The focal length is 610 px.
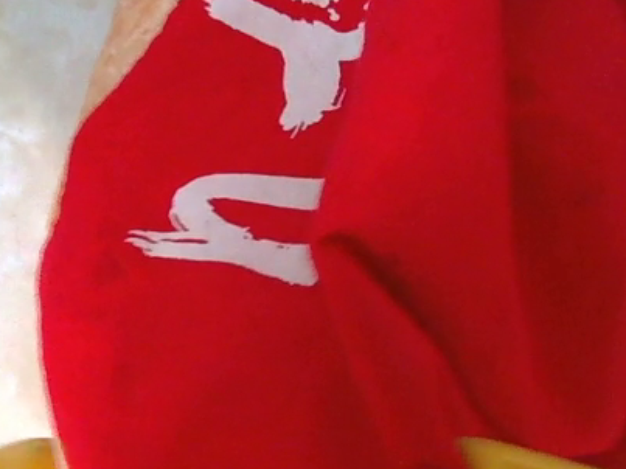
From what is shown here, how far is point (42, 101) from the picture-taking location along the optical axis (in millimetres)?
217

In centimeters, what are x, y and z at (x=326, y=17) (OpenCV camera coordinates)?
(0.3, -5.7, 16.2)

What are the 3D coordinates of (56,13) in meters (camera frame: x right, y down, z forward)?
(-0.095, -0.083, 0.219)

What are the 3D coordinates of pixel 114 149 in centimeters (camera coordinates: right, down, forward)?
(-5.0, -2.1, 15.1)

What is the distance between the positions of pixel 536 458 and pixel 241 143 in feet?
0.318

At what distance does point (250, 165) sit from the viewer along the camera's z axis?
0.488 ft

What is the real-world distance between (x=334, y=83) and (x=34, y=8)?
0.138 m

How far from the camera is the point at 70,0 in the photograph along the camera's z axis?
218 millimetres

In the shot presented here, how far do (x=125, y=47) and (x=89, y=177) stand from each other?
38 millimetres

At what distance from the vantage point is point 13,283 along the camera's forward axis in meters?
0.212

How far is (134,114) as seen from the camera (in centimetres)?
15.3

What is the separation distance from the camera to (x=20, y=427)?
0.206 m

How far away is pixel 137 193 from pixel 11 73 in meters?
0.115

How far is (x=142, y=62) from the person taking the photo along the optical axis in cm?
15.6

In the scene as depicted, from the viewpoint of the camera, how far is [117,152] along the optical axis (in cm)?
15.0

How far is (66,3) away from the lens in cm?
21.8
